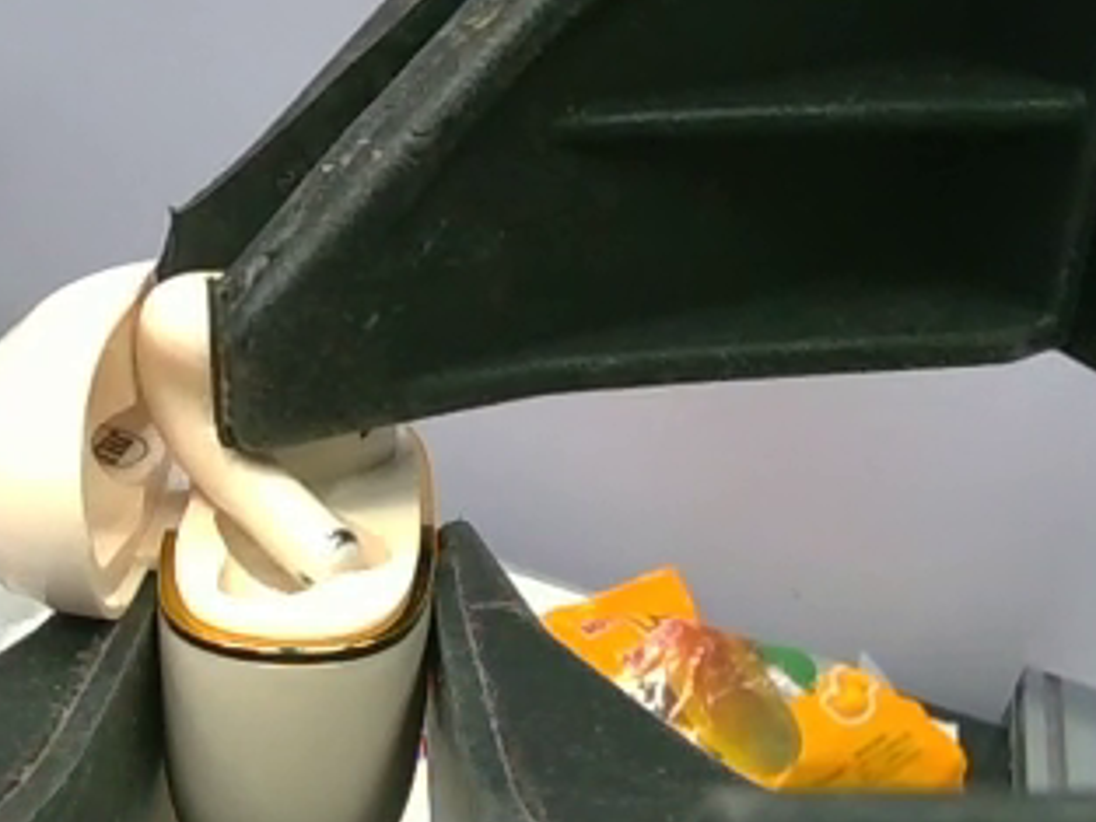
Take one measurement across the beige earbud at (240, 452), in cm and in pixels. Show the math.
Physical size ≈ 2.9 cm
Endpoints: (147, 291), (315, 582)
Apparent size = √((315 - 147)² + (582 - 291)²) = 336 px
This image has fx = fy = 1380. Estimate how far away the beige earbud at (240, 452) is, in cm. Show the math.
Distance = focal length × physical size / apparent size = 1380 × 2.9 / 336 = 11.9 cm
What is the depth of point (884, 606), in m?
0.738
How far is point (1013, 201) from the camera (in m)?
0.125
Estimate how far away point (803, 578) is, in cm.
74.9
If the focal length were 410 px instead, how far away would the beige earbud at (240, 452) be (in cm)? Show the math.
Distance = focal length × physical size / apparent size = 410 × 2.9 / 336 = 3.5 cm
